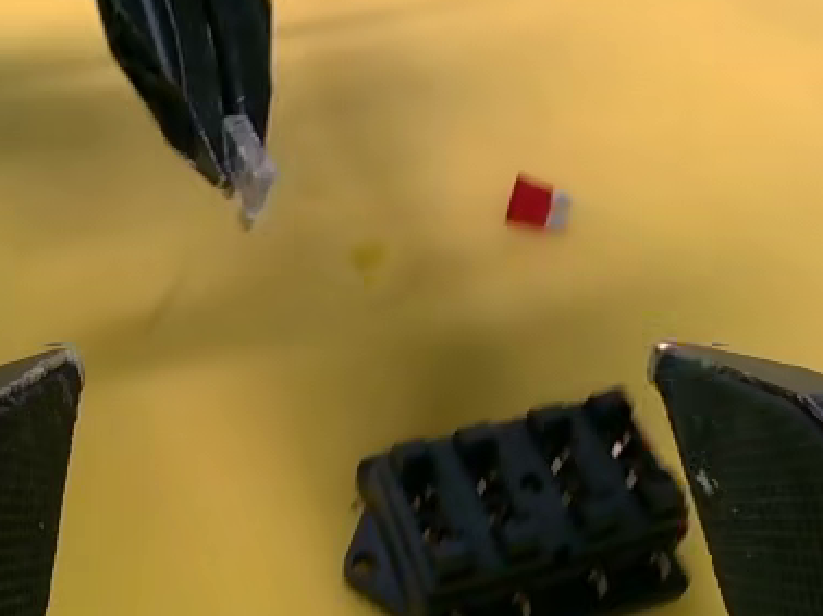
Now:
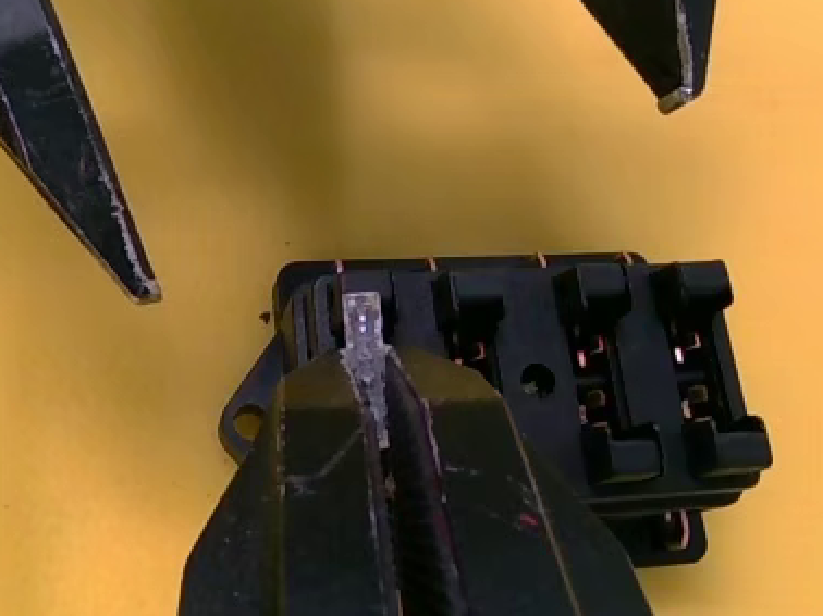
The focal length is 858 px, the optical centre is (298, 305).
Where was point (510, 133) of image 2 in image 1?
[480, 349]
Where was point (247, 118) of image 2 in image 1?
[308, 385]
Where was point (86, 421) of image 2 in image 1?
[255, 600]
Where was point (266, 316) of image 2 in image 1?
[354, 504]
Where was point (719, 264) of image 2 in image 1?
[619, 388]
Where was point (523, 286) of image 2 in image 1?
[504, 433]
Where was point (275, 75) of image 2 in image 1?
[319, 354]
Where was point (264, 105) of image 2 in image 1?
[317, 374]
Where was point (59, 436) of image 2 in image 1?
[241, 613]
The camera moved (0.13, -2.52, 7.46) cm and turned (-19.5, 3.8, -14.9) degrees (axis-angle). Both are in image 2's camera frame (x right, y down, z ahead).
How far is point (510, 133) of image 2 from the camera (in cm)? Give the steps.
Match in image 1: (480, 349)
Lens distortion: small
With the camera's turn undone = (480, 349) rotated by (19.5, -3.8, 14.9) degrees = (447, 94)
Shift in x = 447 − 510 = -63 px
Pixels from centre = 447 − 298 = 149 px
Depth = (focal length × move right − pixels from centre × move ahead) / shift = (858 × 0.13 − 149 × 7.46) / (-63) = (111.54 − 1111.54) / (-63) = -1000 / (-63) = 15.9 cm
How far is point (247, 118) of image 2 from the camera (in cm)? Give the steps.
Match in image 1: (308, 385)
Lens distortion: small
With the camera's turn undone = (308, 385) rotated by (19.5, -3.8, 14.9) degrees = (268, 84)
Shift in y = 84 − 118 = -34 px
Pixels from centre = 84 − 305 = -221 px
Depth = (focal length × move down − pixels from centre × move ahead) / shift = (858 × (-2.52) − (-221) × 7.46) / (-34) = (-2162.16 − (-1648.66)) / (-34) = -513.5 / (-34) = 15.1 cm
